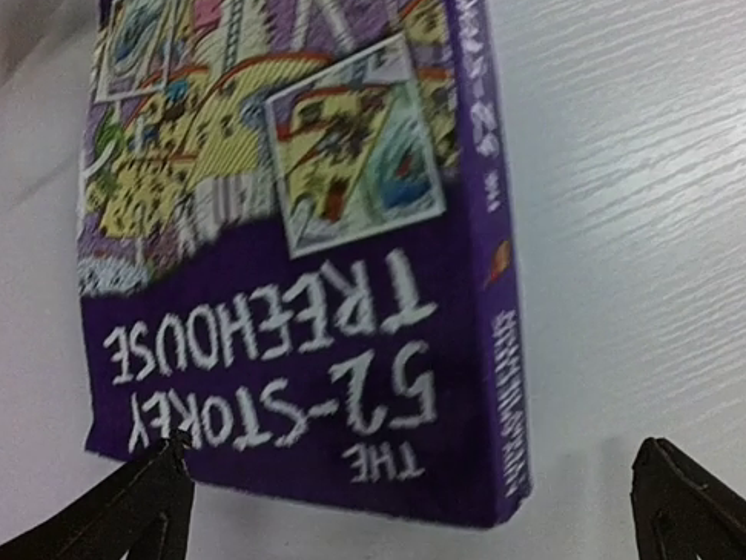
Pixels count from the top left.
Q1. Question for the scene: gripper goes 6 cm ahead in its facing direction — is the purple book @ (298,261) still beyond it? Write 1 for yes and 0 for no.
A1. 0

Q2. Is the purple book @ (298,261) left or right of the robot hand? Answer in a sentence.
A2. Relative to the gripper, the purple book @ (298,261) is on the left.

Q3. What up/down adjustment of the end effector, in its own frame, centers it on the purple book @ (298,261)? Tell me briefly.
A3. The gripper should go 3.0 cm up.

